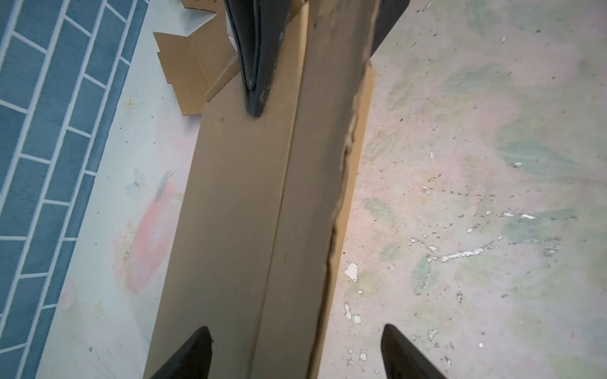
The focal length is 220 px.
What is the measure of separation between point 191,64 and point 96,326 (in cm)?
41.2

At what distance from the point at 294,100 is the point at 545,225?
22.1 centimetres

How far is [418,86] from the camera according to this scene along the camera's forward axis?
236 millimetres

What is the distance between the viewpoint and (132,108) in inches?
15.52

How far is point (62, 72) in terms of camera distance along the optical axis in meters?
0.364

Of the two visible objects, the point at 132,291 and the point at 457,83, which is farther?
the point at 132,291

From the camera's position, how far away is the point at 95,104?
408mm

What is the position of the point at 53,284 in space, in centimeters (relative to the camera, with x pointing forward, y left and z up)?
(38.3, 47.6, -16.6)

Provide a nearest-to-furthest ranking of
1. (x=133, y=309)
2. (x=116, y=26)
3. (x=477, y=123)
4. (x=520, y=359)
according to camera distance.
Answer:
(x=520, y=359) → (x=477, y=123) → (x=133, y=309) → (x=116, y=26)

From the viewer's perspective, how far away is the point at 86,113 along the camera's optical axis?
0.399 m

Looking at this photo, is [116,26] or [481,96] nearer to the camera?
[481,96]

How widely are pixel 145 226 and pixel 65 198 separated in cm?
20.5

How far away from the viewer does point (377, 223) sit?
22.1 centimetres

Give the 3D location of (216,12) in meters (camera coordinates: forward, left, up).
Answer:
(0.361, 0.137, 0.256)

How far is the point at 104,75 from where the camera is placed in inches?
16.36

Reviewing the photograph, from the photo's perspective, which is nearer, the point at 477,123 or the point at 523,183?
the point at 523,183

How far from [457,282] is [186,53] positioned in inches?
17.09

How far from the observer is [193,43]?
358 mm

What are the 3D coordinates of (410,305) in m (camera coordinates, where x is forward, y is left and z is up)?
(0.196, -0.097, -0.099)

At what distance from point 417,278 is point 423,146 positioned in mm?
116

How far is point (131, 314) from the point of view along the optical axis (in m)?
0.303

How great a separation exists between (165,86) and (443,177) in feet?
1.391

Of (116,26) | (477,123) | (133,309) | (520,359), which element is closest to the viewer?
(520,359)
